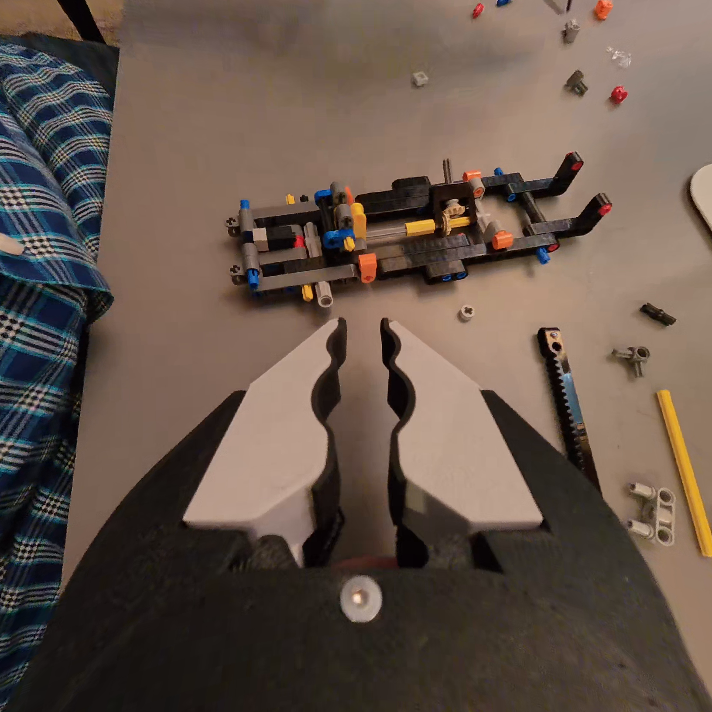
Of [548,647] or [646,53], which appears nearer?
[548,647]

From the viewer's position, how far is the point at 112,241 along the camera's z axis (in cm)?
19.6

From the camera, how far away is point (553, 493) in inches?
2.65

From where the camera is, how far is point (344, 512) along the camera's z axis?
151 millimetres

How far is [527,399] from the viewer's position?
16.9 centimetres

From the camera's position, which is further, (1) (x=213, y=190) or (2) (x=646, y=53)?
(2) (x=646, y=53)

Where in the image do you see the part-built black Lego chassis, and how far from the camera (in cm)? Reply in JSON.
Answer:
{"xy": [413, 227], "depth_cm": 19.2}

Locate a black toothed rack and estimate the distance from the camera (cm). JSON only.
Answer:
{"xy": [565, 394], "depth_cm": 16.2}

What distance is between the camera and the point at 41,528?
162 millimetres

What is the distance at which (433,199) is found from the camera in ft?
0.63

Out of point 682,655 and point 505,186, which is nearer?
point 682,655

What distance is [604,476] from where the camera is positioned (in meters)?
0.16

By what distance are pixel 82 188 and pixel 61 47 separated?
0.514ft

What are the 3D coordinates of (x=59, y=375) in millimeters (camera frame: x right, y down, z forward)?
(-112, 7, 136)

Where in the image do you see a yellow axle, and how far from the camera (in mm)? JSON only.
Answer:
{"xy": [685, 471], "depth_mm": 154}

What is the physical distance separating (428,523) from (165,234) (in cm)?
20.4

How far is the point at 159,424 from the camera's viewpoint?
163 millimetres

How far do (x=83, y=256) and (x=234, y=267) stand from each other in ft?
0.19

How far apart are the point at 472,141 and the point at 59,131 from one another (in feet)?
0.84

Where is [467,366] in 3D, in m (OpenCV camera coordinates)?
(0.056, 0.005, 0.175)
